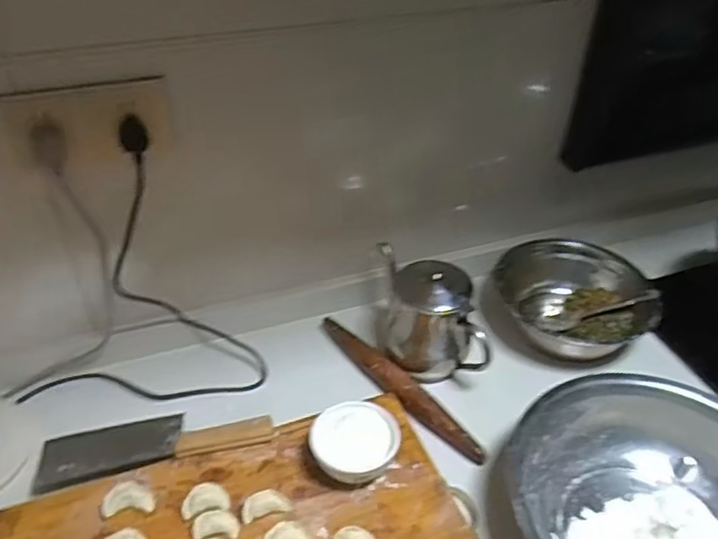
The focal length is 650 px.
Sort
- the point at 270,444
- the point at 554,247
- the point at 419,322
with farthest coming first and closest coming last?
the point at 554,247 > the point at 419,322 > the point at 270,444

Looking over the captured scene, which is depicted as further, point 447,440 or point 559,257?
point 559,257

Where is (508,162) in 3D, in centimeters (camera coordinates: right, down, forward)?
(29.0, -20.8, 125.1)

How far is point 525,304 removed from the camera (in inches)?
41.12

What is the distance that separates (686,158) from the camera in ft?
4.793

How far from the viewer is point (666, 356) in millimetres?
939

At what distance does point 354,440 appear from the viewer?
73.3 cm

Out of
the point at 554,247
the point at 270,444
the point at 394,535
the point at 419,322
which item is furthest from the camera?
the point at 554,247

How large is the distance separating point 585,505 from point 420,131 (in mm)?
685

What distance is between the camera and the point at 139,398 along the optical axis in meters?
0.857

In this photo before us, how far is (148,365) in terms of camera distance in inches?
35.28

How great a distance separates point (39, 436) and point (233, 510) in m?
0.278

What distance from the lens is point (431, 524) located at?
0.712 m

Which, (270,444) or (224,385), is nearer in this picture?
(270,444)

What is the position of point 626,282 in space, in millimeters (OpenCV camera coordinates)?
(413, 20, 999)

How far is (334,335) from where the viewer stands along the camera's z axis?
37.31 inches

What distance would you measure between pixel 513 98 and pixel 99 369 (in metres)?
0.813

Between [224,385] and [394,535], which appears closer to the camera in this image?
[394,535]

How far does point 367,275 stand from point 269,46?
1.363 feet

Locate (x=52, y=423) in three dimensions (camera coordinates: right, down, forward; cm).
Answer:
(-38.5, 19.3, 81.2)

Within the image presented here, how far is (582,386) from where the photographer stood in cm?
76.6

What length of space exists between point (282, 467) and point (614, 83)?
109.7 centimetres

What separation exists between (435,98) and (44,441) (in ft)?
2.638
